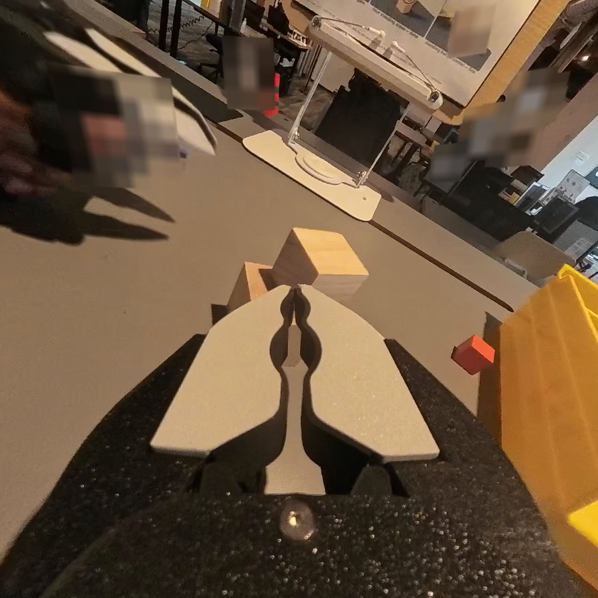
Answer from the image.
[request] Next, the distance between the surface at (338, 270) and the surface at (314, 140). Tell me briefly.
[reply] Looks like 87.6 inches.
[request] From where the camera stands, is the surface at (158, 15) or the surface at (144, 404) closer? Tell me briefly.
[reply] The surface at (144, 404), by the look of it.
[request] Give me the range from the camera to the surface at (250, 10). Tell me briefly.
[reply] 153.2 inches from the camera.
[request] How far off is the surface at (371, 425) from whoever took this picture? Answer in a sentence.
[reply] The surface at (371, 425) sits about 2.6 inches away.
[request] What distance separates the surface at (368, 520) from the camera? Tell me briefly.
[reply] 1.9 inches.
[request] Distance of the surface at (144, 404) relative to the surface at (368, 520)? Tell me briefly.
[reply] About 2.1 inches.
